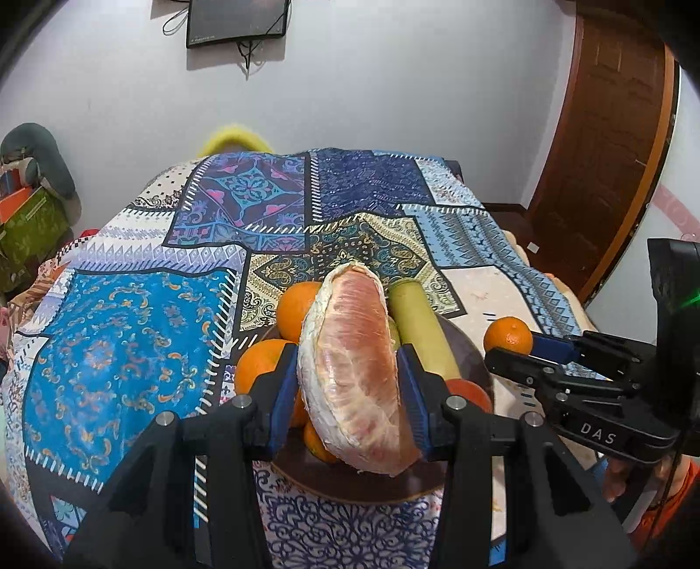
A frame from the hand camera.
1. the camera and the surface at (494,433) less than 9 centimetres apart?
yes
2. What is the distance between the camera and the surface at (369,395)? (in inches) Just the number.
3.7
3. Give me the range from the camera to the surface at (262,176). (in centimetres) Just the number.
41.6
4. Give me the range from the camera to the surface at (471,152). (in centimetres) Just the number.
139.4
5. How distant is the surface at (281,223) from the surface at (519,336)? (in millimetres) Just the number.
324
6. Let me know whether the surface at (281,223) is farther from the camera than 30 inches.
no
